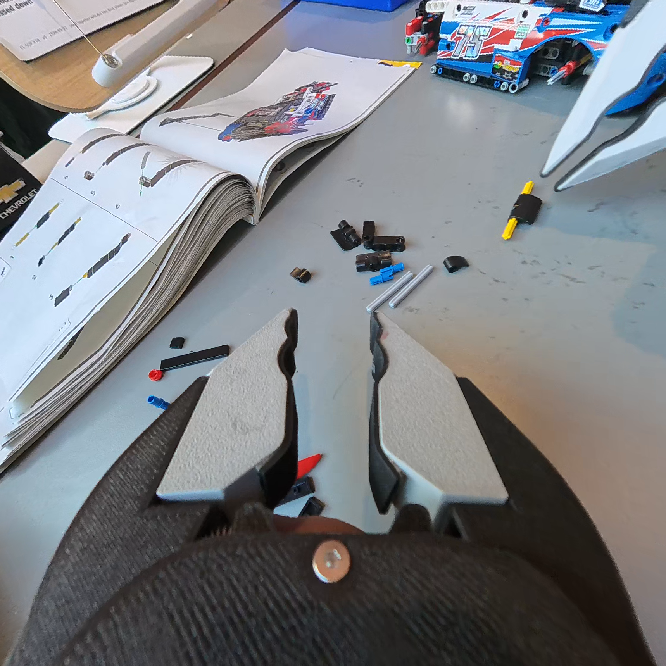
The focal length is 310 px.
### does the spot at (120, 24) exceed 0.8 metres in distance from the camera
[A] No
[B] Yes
[A] No

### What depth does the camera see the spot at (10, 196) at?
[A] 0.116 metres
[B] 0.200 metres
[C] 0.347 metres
[C] 0.347 metres

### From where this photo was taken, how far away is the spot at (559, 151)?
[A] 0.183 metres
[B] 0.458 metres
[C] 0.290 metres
[A] 0.183 metres

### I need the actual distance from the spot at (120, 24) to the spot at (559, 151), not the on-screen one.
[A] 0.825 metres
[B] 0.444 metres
[B] 0.444 metres

